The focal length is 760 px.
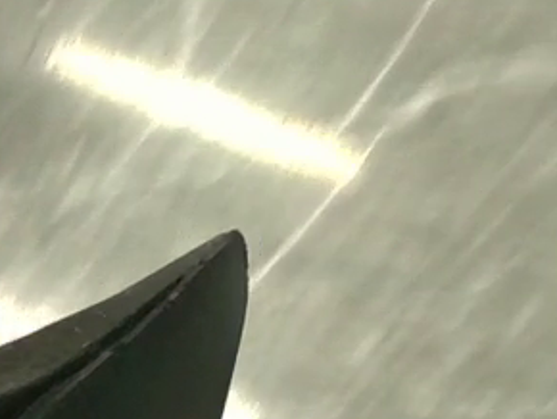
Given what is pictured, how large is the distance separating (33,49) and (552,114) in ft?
1.004

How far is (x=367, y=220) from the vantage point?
0.413 metres

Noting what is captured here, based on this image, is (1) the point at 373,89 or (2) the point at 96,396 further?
(1) the point at 373,89

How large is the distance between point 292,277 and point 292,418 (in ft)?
0.244

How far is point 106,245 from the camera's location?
45.4 centimetres

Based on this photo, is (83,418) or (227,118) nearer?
(83,418)

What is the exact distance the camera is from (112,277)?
0.451 m

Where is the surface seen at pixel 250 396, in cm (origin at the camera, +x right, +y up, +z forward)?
(-1.3, -10.1, 42.4)

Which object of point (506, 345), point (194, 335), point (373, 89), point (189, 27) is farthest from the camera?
point (189, 27)

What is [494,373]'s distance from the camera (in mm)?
389

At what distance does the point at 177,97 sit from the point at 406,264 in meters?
0.163

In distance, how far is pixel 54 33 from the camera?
473 mm

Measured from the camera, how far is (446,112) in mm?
405

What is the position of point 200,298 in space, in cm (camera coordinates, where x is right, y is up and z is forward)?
(-1.2, -1.4, 12.6)

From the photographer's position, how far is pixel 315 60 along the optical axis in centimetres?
42.8

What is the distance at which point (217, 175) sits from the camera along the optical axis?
1.439ft

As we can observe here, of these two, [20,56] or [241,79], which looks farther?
[20,56]

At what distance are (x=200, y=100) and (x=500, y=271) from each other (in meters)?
0.195

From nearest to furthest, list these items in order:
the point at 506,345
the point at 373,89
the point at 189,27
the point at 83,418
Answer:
the point at 83,418 → the point at 506,345 → the point at 373,89 → the point at 189,27

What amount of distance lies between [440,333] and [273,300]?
0.093 meters

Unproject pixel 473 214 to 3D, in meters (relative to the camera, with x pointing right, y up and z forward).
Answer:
(0.105, -0.003, 0.398)

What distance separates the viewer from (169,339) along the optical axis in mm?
113

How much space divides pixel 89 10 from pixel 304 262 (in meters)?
0.199
